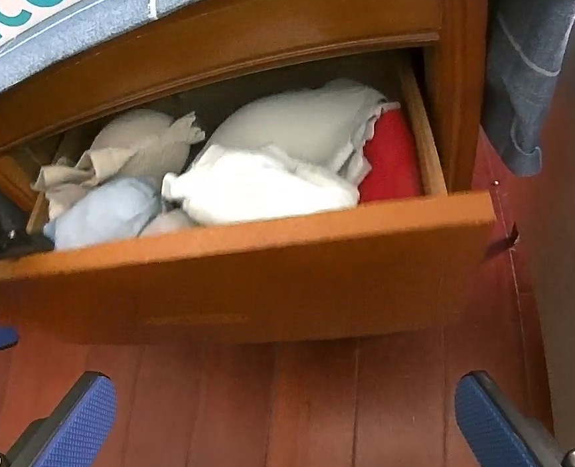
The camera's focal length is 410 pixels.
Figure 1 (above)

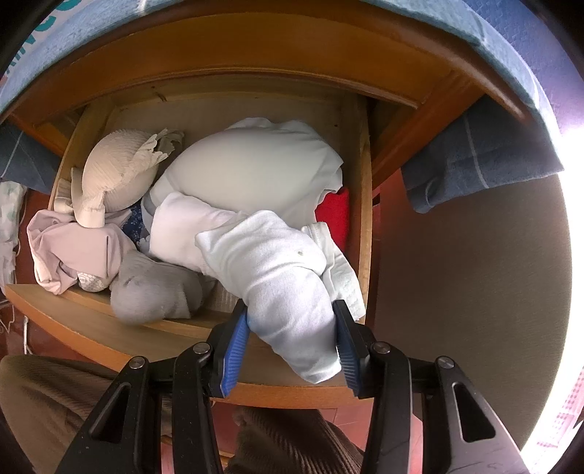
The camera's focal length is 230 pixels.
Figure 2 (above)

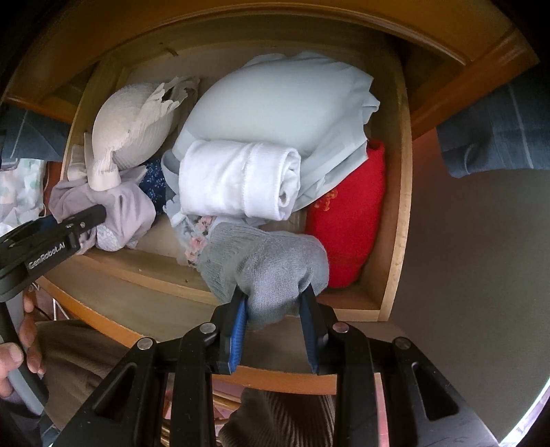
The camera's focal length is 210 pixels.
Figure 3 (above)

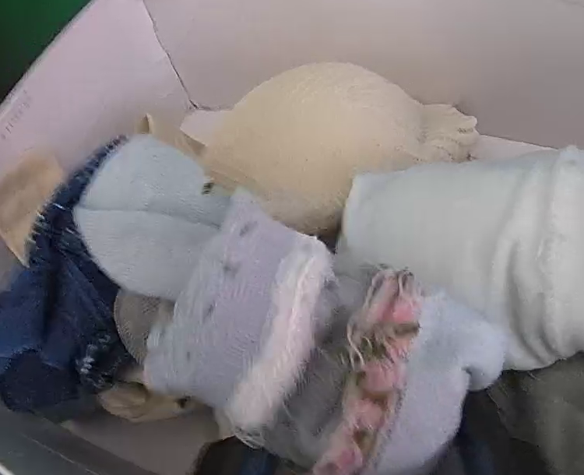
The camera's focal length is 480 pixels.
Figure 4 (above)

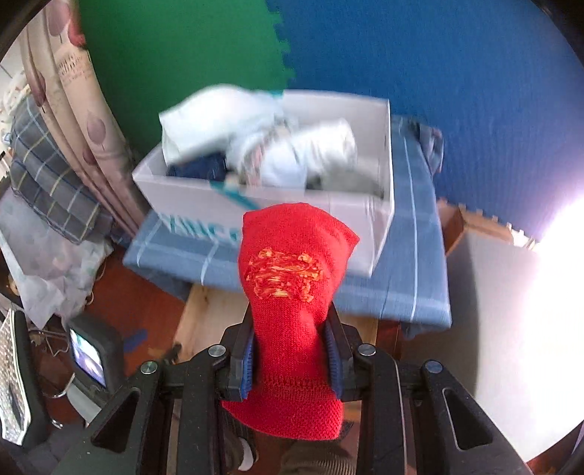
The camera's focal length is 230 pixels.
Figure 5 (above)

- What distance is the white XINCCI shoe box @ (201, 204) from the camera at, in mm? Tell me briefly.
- Maybe 214 millimetres.
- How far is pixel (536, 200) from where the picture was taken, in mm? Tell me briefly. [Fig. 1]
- 366 millimetres.
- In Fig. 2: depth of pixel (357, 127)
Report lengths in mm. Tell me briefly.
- 190 millimetres.
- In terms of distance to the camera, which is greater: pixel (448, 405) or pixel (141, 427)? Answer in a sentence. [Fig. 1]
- Pixel (141, 427) is deeper.
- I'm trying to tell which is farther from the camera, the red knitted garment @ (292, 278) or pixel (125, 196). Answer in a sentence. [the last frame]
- Pixel (125, 196) is the more distant one.
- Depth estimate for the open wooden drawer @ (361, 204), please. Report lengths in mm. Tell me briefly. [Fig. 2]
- Around 176 millimetres.
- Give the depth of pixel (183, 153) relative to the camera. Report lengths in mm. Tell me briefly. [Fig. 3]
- Somewhere near 164 millimetres.
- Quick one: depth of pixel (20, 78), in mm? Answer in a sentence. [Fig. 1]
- The camera is 171 millimetres from pixel (20, 78).
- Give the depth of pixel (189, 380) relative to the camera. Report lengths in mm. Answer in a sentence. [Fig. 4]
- Its depth is about 99 millimetres.
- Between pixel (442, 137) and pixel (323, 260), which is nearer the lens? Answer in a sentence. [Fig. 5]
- That's pixel (323, 260).
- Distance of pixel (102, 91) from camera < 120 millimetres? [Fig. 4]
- No.
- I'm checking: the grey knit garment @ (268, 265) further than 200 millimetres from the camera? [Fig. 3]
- No.
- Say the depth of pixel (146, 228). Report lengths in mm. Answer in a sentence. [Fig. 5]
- It's about 318 millimetres away.
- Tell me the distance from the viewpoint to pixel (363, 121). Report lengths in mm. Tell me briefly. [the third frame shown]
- Around 128 millimetres.
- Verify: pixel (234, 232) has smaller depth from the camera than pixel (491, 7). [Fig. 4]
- Yes.
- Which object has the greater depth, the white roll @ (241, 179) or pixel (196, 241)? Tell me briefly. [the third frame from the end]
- Pixel (196, 241), by depth.
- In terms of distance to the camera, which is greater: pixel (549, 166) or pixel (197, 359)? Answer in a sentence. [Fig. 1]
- Pixel (197, 359) is the farther one.
